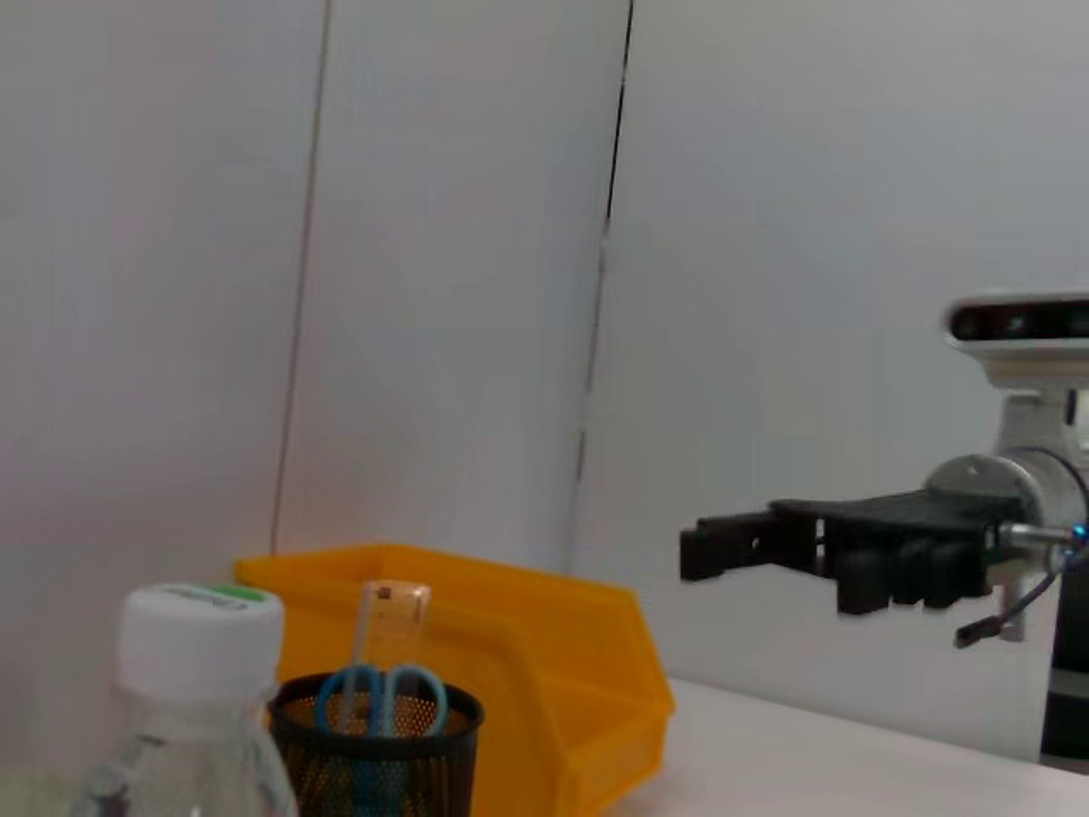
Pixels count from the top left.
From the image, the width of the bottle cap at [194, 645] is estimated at 3 centimeters.
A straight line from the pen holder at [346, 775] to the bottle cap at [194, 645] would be 18 centimeters long.
